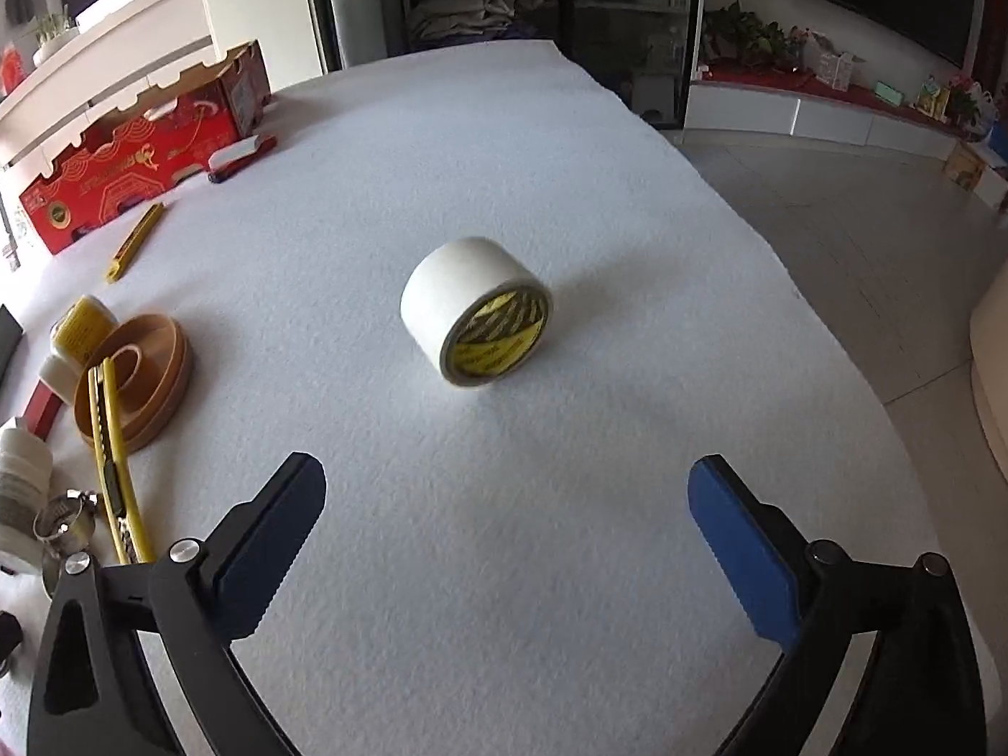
Q: How far should the jaws open to grab the tape roll at pixel <475, 310>, in inches? Answer in JSON.
A: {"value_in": 2.1}
